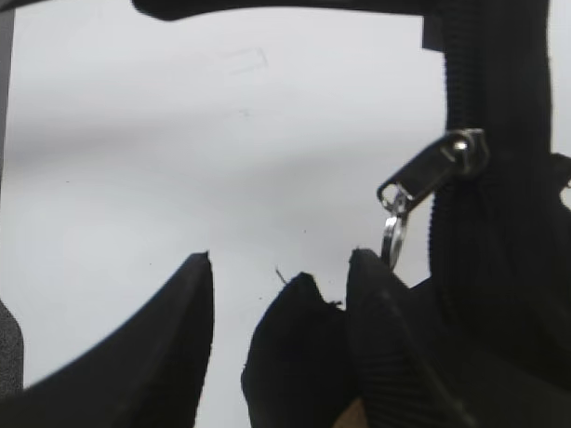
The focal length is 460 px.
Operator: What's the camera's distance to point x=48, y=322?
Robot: 317 mm
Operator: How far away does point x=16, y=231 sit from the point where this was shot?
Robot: 356 mm
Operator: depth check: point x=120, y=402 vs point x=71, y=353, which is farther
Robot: point x=71, y=353
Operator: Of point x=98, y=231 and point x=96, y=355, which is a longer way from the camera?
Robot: point x=98, y=231
